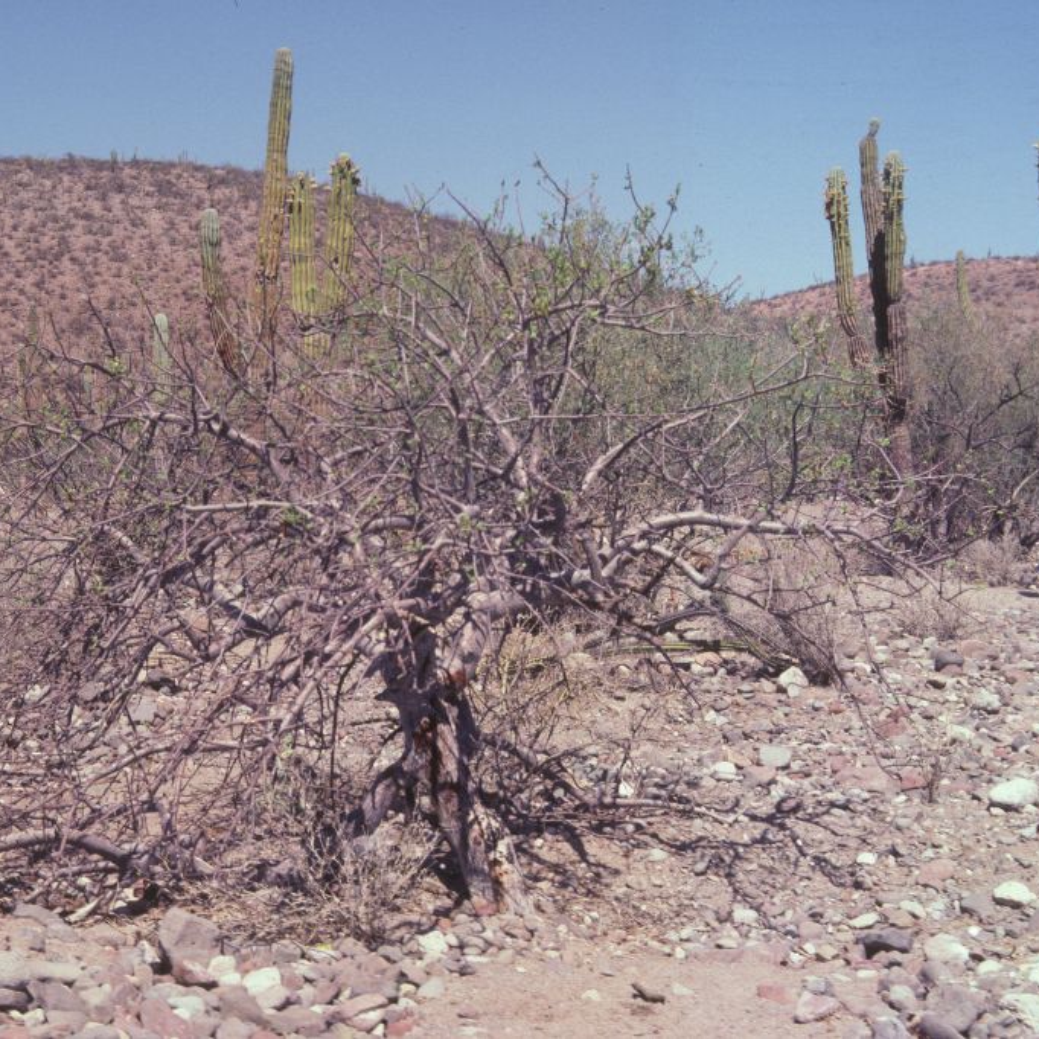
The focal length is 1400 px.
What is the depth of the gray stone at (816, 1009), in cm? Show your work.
Endpoints: (794, 1007), (839, 1007)
True size ≈ 15.4 cm
Size in the image = 839 - 794 = 45 px
Depth = focal length * true size / size in the image = 1400 * 15.4 / 45 = 479.1 cm
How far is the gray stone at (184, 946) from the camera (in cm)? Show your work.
Endpoints: (188, 911), (188, 983)
True size ≈ 24.9 cm
Size in the image = 983 - 911 = 72 px
Depth = focal length * true size / size in the image = 1400 * 24.9 / 72 = 484.2 cm
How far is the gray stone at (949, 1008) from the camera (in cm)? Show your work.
Endpoints: (922, 1011), (986, 1011)
True size ≈ 21.9 cm
Size in the image = 986 - 922 = 64 px
Depth = focal length * true size / size in the image = 1400 * 21.9 / 64 = 479.1 cm
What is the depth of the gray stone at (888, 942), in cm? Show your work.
Endpoints: (858, 943), (913, 937)
True size ≈ 21.5 cm
Size in the image = sqrt((913 - 858)^2 + (943 - 937)^2) = 55 px
Depth = focal length * true size / size in the image = 1400 * 21.5 / 55 = 547.3 cm
